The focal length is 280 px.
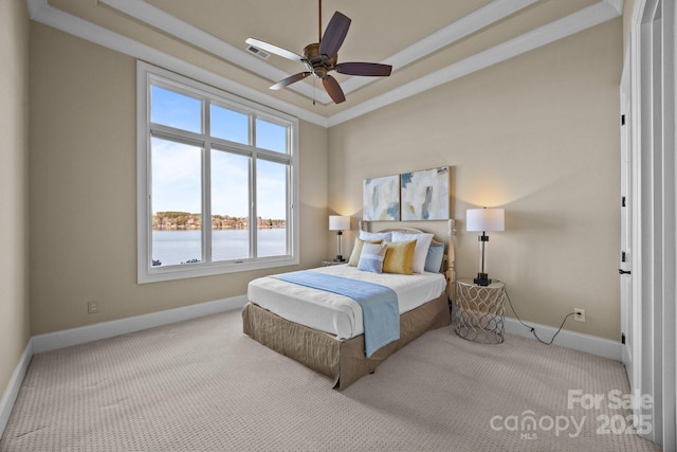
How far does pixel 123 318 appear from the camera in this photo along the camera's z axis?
3.07 metres

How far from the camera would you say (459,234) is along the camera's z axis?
3512 millimetres

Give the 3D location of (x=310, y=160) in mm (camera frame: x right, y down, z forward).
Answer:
(-500, -1169, 5004)

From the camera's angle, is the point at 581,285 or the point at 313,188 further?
the point at 313,188

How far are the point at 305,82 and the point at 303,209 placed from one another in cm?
198

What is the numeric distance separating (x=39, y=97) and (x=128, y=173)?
903 millimetres

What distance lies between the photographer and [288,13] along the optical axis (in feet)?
9.20

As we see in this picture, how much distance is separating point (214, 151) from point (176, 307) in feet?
6.89

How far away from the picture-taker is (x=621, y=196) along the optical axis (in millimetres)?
2436

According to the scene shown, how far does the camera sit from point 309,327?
2350mm

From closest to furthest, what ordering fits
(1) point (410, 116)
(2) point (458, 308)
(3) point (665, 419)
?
(3) point (665, 419) < (2) point (458, 308) < (1) point (410, 116)

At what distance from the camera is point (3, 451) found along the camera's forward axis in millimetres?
1482

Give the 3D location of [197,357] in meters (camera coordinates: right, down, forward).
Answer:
(-1.29, 1.20, 2.57)

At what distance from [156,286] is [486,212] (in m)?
3.77

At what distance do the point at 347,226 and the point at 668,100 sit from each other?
358cm

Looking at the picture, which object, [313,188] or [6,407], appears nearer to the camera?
[6,407]

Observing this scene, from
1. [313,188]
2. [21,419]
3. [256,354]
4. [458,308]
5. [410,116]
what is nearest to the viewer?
[21,419]

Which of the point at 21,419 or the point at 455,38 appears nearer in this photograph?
the point at 21,419

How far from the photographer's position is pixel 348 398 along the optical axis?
6.43ft

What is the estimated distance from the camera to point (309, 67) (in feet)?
7.80

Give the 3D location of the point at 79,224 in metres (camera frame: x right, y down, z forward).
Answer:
(-2.60, -0.01, 2.82)

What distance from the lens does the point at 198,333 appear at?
122 inches

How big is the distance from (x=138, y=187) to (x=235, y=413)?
2.67 m
